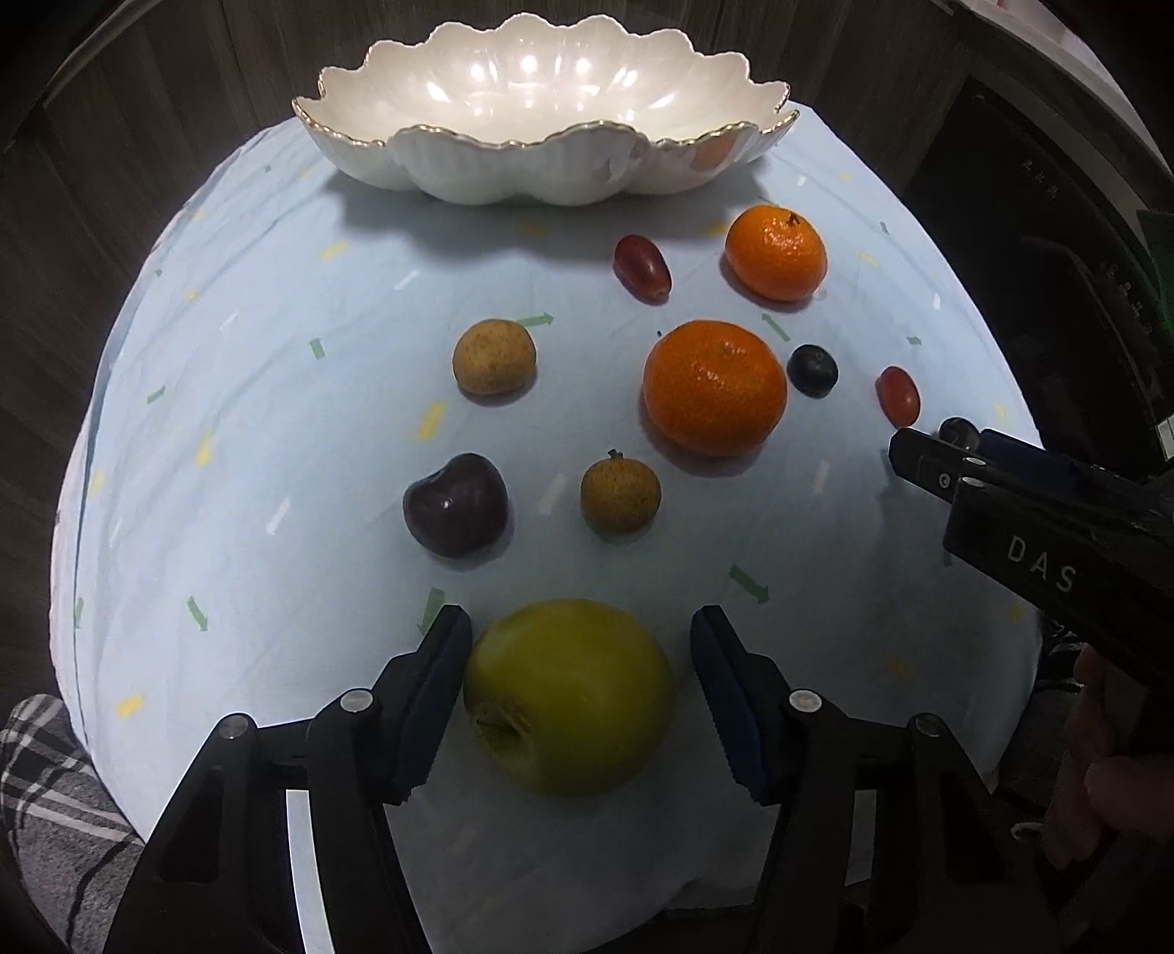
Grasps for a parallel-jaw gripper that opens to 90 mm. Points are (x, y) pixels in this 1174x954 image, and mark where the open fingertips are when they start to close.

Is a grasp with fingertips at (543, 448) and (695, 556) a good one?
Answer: Yes

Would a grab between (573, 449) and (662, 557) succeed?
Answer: Yes

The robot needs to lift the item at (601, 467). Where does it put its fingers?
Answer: [[546, 473], [688, 528]]

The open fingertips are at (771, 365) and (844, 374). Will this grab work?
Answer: Yes

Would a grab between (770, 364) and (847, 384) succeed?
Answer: Yes

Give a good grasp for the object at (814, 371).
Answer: [[770, 340], [850, 409]]

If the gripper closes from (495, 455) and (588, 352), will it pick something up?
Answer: No

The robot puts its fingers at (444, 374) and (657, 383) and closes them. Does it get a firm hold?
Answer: No

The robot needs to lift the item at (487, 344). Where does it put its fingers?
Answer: [[395, 372], [603, 374]]

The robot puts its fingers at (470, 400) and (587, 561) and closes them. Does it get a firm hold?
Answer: No

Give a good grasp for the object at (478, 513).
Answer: [[389, 561], [540, 474]]

